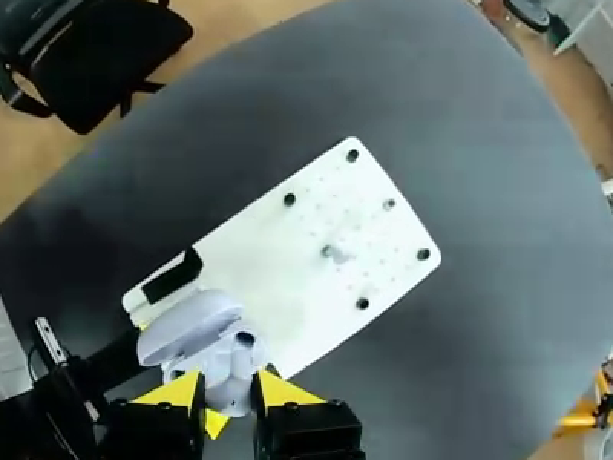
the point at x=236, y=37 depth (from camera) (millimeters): 1202
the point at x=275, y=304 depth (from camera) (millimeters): 299
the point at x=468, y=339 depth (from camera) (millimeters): 313
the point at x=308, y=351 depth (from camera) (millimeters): 294
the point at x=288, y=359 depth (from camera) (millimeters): 292
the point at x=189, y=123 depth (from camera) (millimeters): 332
